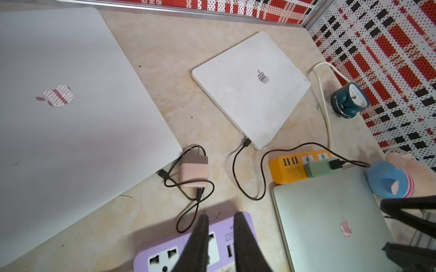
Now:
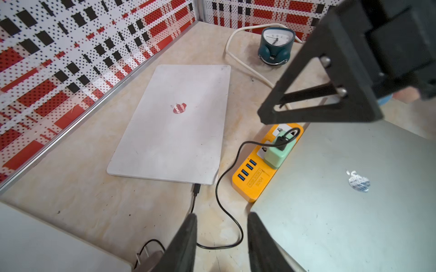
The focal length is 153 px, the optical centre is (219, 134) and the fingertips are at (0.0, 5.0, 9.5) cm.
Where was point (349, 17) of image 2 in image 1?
out of view
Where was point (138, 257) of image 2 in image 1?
[189, 150]
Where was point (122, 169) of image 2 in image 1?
[203, 81]
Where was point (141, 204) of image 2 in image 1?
[203, 117]
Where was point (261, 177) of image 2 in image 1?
[297, 174]
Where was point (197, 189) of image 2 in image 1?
[246, 143]
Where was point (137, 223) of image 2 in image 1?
[194, 127]
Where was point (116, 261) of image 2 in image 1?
[174, 139]
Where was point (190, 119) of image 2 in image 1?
[266, 93]
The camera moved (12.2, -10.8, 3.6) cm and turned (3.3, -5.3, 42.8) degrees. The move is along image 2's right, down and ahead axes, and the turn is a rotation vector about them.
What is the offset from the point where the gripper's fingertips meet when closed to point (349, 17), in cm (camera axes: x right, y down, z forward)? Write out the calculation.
Same point in image 1: out of view, so can't triangulate
Depth ≈ 8.0 cm
Right of the camera ≈ 6.8 cm
Down from the camera ≈ -5.8 cm
From the fingertips = (right, down, depth) - fingertips = (6.8, -5.8, 8.0) - (0.0, 5.0, 9.5) = (6.8, -10.8, -1.5) cm
If I closed now, would that point be between the fingertips? no
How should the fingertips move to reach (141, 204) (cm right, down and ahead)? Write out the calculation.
Same point in image 1: (203, 117)
Lens distortion: small
Corrected for the turn = (203, 117) rotated by (-3.3, 5.3, -42.8) degrees = (212, 135)
Parallax in x = 212 - 141 = 71 px
Pixels from centre = 212 - 219 = -7 px
Depth = (focal length * move right - pixels from centre * move ahead) / parallax = (153 * 12.2 - (-7) * 3.6) / 71 = (1866.6 - (-25.2)) / 71 = 1891.8 / 71 = 26.6 cm
Right of the camera ≈ -13.5 cm
Down from the camera ≈ 11.5 cm
From the fingertips = (right, down, depth) - fingertips = (-13.5, 11.5, 26.6) - (0.0, 5.0, 9.5) = (-13.5, 6.5, 17.1) cm
If I closed now, would that point be between the fingertips? no
